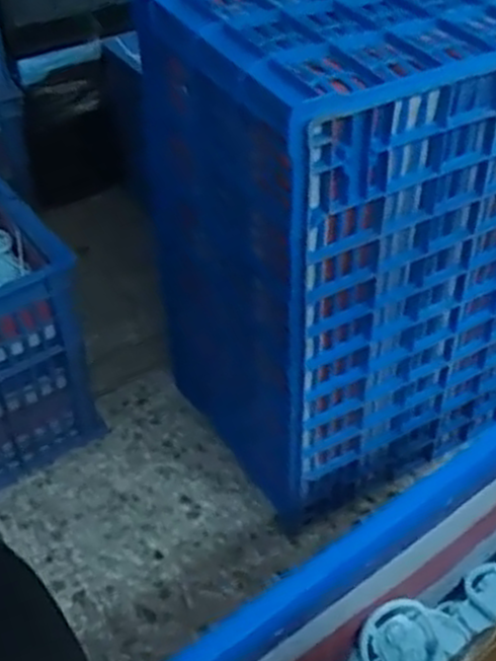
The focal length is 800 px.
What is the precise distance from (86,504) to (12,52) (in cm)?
109.1

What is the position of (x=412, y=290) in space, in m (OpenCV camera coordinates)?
(0.239, -0.058, 1.155)

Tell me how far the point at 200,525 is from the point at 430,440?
0.44 m

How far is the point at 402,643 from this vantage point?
1.01m

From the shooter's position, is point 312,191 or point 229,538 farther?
point 229,538

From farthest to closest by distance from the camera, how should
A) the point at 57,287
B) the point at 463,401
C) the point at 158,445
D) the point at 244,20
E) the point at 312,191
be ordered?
the point at 158,445 > the point at 463,401 > the point at 57,287 > the point at 244,20 > the point at 312,191

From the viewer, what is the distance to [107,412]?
1.64 meters

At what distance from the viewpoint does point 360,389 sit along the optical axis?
1.22 metres

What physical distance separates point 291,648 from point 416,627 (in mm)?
187

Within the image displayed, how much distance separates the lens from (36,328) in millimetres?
1382

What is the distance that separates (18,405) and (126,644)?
0.44 meters

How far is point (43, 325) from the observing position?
138.4 cm

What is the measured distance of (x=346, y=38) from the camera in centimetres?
102.7

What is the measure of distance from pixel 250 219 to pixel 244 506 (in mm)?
584

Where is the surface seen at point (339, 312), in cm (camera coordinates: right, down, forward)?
(12.5, -2.4, 109.3)

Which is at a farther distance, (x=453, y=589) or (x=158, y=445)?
(x=158, y=445)

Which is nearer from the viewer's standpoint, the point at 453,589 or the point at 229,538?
the point at 453,589

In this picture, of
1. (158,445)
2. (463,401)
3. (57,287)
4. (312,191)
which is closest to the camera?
(312,191)

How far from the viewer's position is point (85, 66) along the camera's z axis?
6.488ft

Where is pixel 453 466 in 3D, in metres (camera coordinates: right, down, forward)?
(0.244, 0.161, 0.954)

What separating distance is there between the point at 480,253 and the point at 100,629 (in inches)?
33.38

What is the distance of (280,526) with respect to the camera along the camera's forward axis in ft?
4.74

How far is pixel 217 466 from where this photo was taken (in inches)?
60.84
